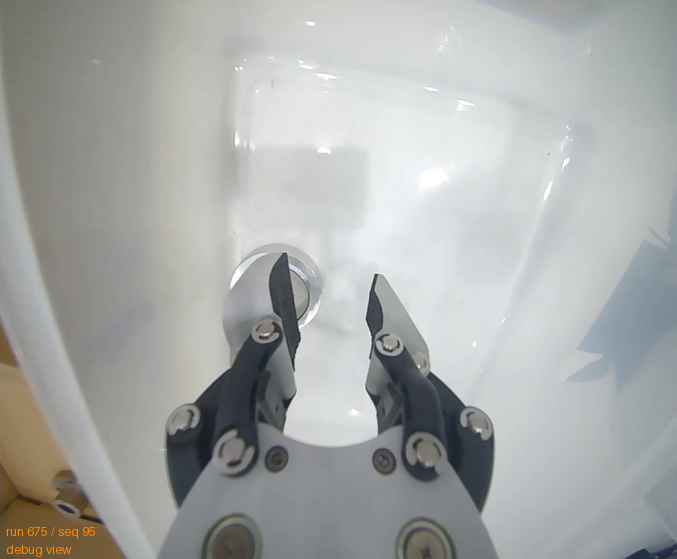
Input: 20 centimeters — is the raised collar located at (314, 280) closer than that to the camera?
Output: Yes.
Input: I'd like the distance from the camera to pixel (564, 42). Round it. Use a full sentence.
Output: In camera coordinates, pixel (564, 42) has a depth of 10 centimeters.
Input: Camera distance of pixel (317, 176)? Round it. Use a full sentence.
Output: Relative to the camera, pixel (317, 176) sits at a depth of 13 centimeters.
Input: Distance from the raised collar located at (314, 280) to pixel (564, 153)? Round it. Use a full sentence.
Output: The 3D distance between pixel (564, 153) and the raised collar located at (314, 280) comes to 15 centimeters.
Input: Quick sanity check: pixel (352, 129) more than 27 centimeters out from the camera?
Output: No.
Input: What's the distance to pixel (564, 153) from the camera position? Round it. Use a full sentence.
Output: The z-distance from the camera to pixel (564, 153) is 12 centimeters.
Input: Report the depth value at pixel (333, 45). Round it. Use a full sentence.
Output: Pixel (333, 45) is at a depth of 11 centimeters.
